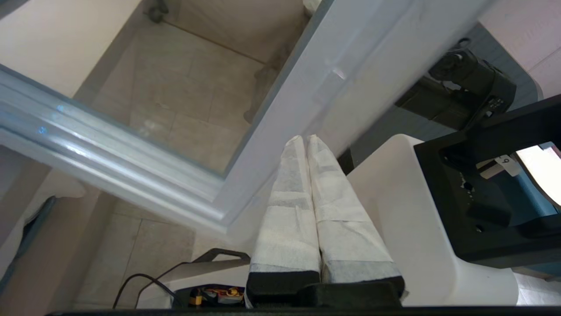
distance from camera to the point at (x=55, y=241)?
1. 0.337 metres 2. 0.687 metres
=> 2. 0.687 metres
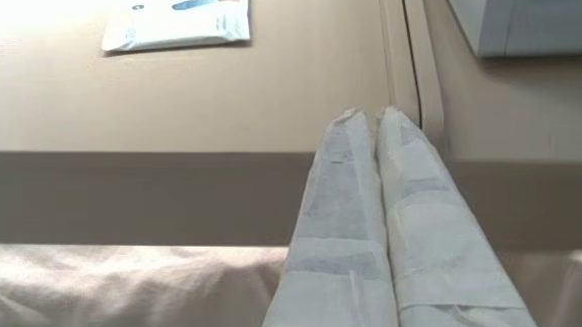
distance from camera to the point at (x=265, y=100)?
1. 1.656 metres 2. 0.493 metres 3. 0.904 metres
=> 2. 0.493 metres
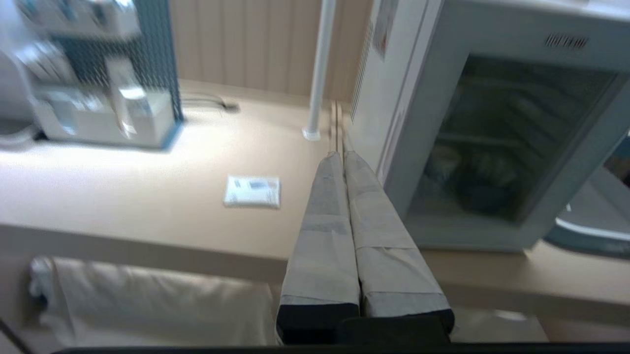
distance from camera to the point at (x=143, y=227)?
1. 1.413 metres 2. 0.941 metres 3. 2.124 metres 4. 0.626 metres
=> 4. 0.626 metres
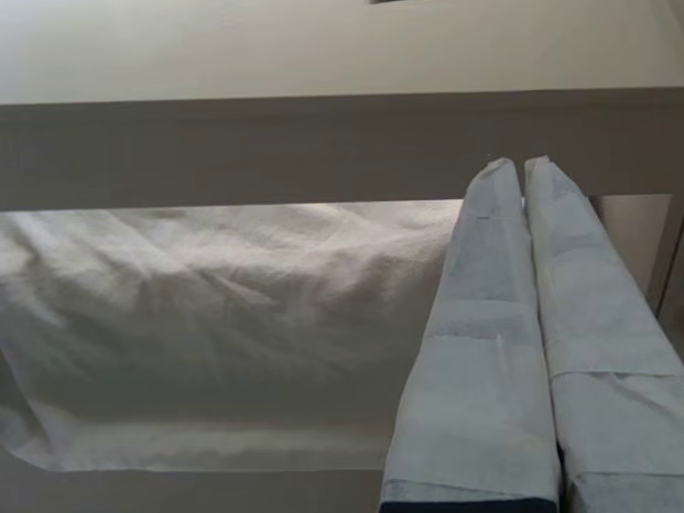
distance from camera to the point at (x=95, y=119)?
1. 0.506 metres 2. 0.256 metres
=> 1. 0.506 metres
